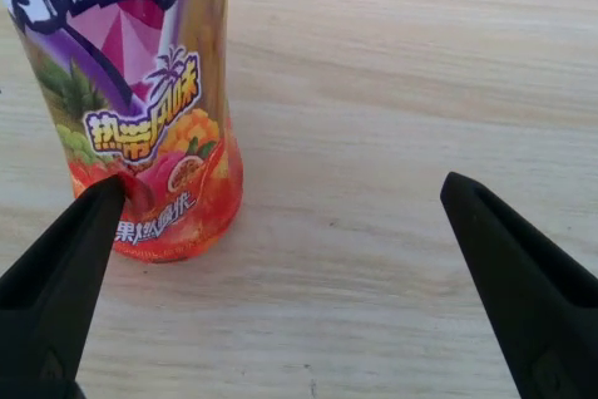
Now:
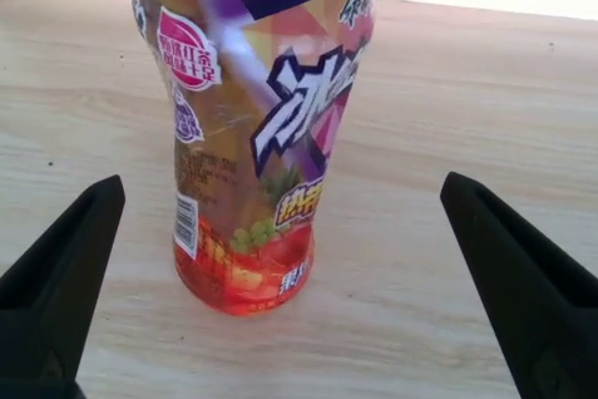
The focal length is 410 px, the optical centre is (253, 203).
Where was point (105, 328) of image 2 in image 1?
hidden
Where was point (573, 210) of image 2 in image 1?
[576, 132]
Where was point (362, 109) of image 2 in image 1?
[349, 30]
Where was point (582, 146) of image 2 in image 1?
[587, 66]
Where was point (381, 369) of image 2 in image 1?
[366, 299]
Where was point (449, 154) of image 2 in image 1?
[444, 76]
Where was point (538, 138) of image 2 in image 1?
[540, 59]
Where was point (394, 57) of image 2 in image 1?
out of view
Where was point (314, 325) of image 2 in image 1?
[292, 255]
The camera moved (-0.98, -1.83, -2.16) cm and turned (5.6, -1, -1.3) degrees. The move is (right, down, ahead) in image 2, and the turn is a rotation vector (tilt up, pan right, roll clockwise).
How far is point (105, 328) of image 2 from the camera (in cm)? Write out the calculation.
Match in image 1: hidden, so can't triangulate
Estimated depth: about 19.1 cm
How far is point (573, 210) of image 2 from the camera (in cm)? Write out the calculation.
Match in image 1: (576, 132)
Lens distortion: too large to triangulate
Estimated depth: about 25.3 cm
